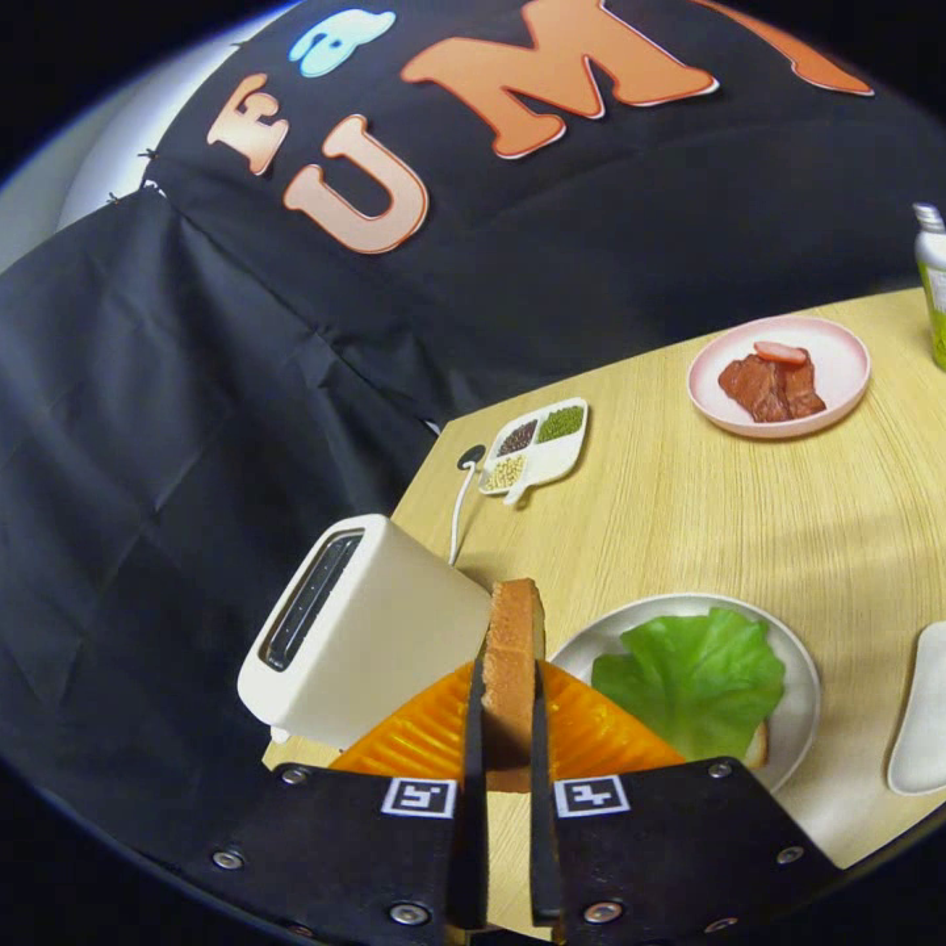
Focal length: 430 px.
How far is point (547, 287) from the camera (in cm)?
68.0
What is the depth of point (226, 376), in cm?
91.1
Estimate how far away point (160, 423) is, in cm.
78.9
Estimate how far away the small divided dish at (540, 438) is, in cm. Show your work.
Actual size ≈ 17.6 cm
Edge pixels: (480, 480), (588, 419)
Size in the image = sqrt((588 - 480)^2 + (480 - 419)^2) = 124 px
Distance from the camera = focal length * actual size / size in the image = 430 * 17.6 / 124 = 61.0 cm
